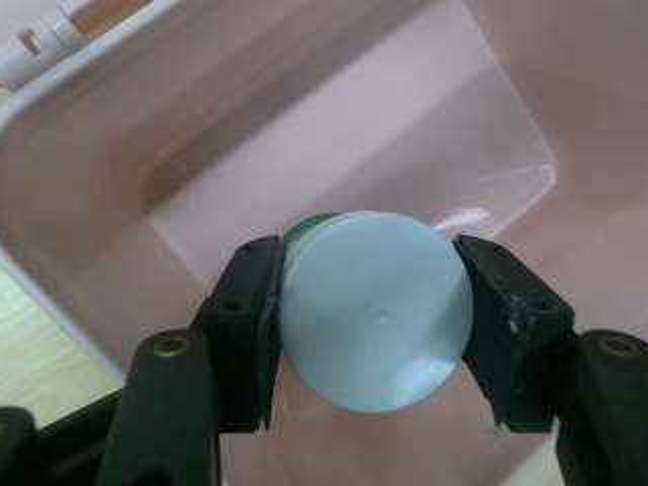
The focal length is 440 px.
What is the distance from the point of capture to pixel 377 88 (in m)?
0.233

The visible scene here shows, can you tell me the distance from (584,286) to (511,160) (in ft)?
0.329

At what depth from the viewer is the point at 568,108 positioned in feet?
0.749

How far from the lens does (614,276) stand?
17.0 cm

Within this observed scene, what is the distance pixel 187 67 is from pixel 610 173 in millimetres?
207

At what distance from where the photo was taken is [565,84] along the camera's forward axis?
0.221 metres

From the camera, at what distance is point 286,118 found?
22.6cm

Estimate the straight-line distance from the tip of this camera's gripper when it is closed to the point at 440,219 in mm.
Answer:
148

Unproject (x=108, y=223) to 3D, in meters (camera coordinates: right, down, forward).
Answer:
(-0.081, -0.007, 0.166)

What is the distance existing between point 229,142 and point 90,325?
0.446 feet

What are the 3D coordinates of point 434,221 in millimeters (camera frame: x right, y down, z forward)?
(62, -12, 248)

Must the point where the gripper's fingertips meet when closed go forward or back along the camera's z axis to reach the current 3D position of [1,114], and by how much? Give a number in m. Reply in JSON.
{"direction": "back", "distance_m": 0.022}

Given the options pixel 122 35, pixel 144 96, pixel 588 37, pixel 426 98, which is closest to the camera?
pixel 122 35

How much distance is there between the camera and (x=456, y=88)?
0.242 m

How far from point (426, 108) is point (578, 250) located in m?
0.106

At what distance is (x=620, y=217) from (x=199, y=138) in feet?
0.668

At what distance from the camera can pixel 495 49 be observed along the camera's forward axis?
0.794 feet

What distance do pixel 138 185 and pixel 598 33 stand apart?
221 millimetres

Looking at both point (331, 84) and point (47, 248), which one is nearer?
point (47, 248)

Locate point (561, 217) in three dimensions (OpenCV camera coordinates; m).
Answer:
(0.129, -0.014, 0.238)

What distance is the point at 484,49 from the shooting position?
243 millimetres

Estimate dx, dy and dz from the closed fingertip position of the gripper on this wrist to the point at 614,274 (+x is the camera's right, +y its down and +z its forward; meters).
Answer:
(0.104, 0.005, 0.058)

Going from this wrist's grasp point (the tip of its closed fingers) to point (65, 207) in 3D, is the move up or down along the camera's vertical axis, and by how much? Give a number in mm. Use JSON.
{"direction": "up", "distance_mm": 18}

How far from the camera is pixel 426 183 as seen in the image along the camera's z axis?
0.245m

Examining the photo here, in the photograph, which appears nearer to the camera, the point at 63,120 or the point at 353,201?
the point at 63,120

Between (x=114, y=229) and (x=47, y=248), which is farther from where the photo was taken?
(x=114, y=229)

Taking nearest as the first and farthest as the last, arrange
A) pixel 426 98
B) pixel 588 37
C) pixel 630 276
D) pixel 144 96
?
pixel 144 96
pixel 630 276
pixel 588 37
pixel 426 98
